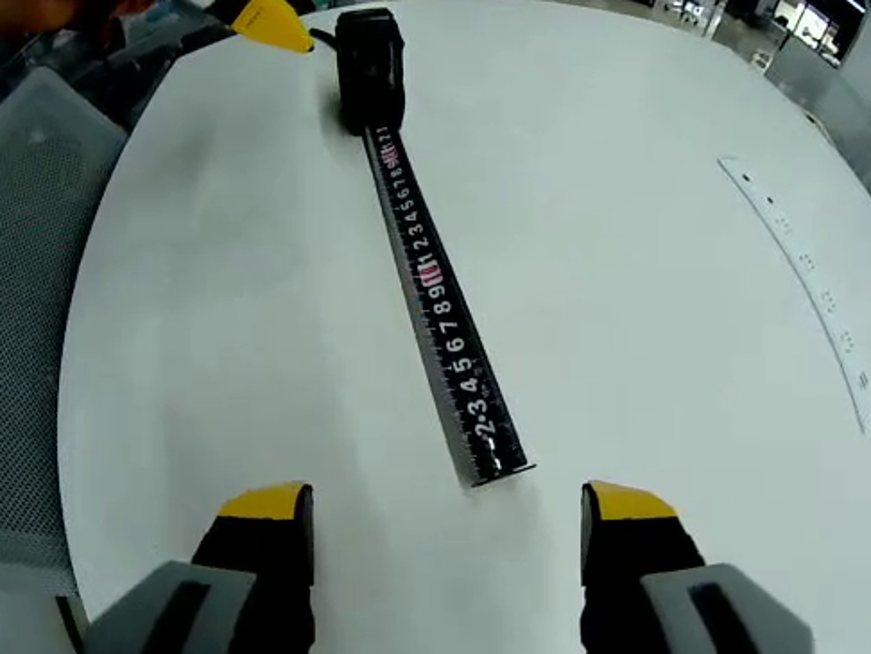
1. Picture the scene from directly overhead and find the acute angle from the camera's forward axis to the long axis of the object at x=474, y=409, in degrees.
Approximately 18°
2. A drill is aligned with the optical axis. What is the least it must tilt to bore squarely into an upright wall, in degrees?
Approximately 65°
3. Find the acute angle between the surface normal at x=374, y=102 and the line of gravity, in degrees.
Approximately 75°
